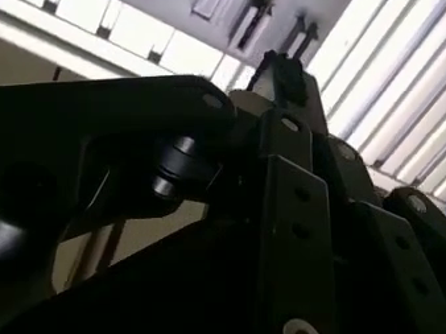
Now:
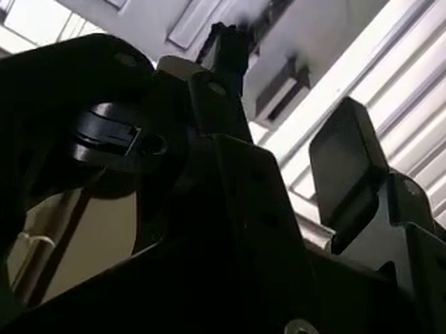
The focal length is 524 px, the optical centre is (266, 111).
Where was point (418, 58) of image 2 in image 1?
[413, 6]
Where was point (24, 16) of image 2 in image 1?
[72, 5]
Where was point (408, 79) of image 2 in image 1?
[406, 26]
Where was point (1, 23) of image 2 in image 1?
[53, 13]
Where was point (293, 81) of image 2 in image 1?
[303, 35]
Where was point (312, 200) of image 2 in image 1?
hidden
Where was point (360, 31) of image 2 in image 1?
out of view
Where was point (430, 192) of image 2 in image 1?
[440, 128]
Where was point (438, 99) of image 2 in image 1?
[436, 41]
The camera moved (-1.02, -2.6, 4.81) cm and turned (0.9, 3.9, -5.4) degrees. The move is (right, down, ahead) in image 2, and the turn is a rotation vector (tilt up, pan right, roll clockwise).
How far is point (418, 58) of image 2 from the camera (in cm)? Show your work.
Same point in image 1: (413, 6)
Lens distortion: small
Corrected for the turn = (413, 6) rotated by (-0.9, -3.9, 5.4) degrees = (383, 29)
Shift in x = 383 − 418 = -35 px
Pixels from centre = 383 − 266 = 117 px
Depth = (focal length × move right − pixels from centre × move ahead) ÷ shift = (524 × (-1.02) − 117 × 4.81) ÷ (-35) = (-534.48 − 562.77) ÷ (-35) = -1097.25 ÷ (-35) = 31.4 cm
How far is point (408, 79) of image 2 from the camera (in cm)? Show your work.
Same point in image 1: (406, 26)
Lens distortion: small
Corrected for the turn = (406, 26) rotated by (-0.9, -3.9, 5.4) degrees = (375, 47)
Shift in x = 375 − 408 = -33 px
Pixels from centre = 375 − 266 = 109 px
Depth = (focal length × move right − pixels from centre × move ahead) ÷ shift = (524 × (-1.02) − 109 × 4.81) ÷ (-33) = (-534.48 − 524.29) ÷ (-33) = -1058.77 ÷ (-33) = 32.1 cm
